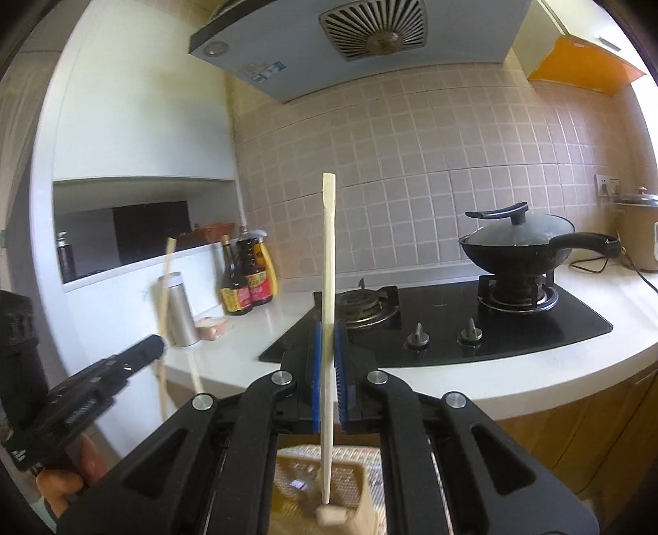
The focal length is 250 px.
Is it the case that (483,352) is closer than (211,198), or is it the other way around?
(483,352)

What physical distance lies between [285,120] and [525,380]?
3.468 feet

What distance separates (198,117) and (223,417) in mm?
1044

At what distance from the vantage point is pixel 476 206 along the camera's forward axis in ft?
2.351

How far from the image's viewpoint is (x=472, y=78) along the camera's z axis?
1.943 feet

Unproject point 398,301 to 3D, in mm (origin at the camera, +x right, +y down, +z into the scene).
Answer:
(175, 84, 609)

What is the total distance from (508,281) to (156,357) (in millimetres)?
655

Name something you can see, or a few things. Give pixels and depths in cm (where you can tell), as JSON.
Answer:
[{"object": "white counter", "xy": [514, 371], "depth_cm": 27.6}, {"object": "black gas stove", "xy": [576, 313]}, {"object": "tan utensil basket", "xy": [358, 473], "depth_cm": 17.6}, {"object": "rice cooker", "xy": [638, 231]}, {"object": "lidded black wok", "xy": [518, 243], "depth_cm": 37.7}, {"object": "metal flask", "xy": [181, 309], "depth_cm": 57.4}]

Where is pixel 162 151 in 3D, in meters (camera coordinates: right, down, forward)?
(-0.532, -0.373, 0.622)

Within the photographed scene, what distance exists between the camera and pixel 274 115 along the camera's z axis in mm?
873

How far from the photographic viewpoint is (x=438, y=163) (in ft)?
2.389

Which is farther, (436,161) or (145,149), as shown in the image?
(436,161)

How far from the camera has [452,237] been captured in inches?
30.27

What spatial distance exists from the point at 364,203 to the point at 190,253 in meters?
0.609

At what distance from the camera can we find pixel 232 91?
2.988 feet

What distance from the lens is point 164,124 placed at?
0.614m

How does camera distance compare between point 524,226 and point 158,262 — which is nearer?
point 524,226

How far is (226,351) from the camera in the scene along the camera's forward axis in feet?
1.785
